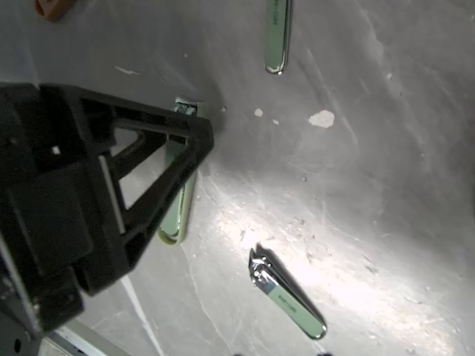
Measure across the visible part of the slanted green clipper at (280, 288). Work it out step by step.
Actual size: about 6.2 cm
Edge pixels: (250, 250), (320, 339)
Size in pixels = sqrt((320 - 250)^2 + (339 - 250)^2) = 113 px
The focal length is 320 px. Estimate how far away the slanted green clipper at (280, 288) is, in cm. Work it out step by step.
Distance = focal length * actual size / size in pixels = 320 * 6.2 / 113 = 17.6 cm
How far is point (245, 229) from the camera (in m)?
0.190
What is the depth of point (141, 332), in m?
0.221
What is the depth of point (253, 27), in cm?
17.4
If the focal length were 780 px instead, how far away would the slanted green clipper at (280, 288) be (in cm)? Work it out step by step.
Distance = focal length * actual size / size in pixels = 780 * 6.2 / 113 = 42.8 cm
